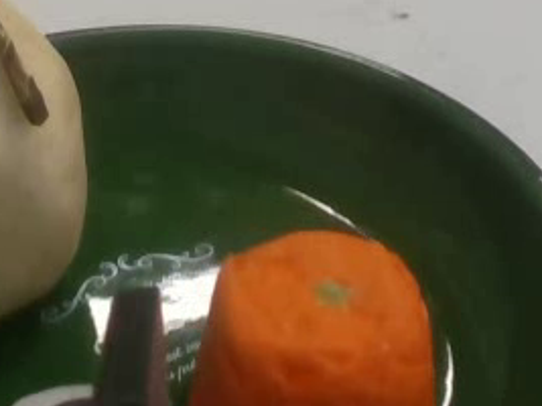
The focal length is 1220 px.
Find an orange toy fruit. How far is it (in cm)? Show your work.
Pixel: (315, 366)
Opposite edges: (203, 340), (434, 393)
Span in the image = sqrt((434 - 203)**2 + (393 - 340)**2) = 237 px
Real span ~ 5.1 cm
Distance = focal length * real span / span in the image = 1220 * 5.1 / 237 = 26.3 cm
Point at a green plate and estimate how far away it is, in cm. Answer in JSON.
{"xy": [234, 141], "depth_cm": 38.4}
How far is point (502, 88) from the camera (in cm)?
42.9
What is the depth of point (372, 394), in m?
0.249
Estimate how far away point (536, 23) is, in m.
0.467
